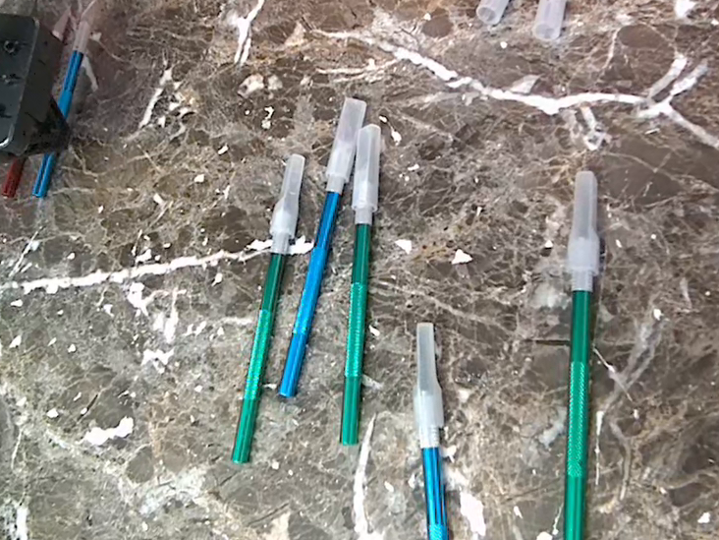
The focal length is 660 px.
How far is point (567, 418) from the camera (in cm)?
26.2
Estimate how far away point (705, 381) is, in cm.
24.7
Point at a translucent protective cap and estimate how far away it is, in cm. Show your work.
Pixel: (365, 191)
Edges: (363, 224), (368, 125)
Size in the image = √((368 - 363)² + (224 - 125)²) = 99 px
Real size ≈ 4.7 cm
Depth = focal length × real size / size in the image = 660 × 4.7 / 99 = 31.3 cm
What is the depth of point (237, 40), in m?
0.400
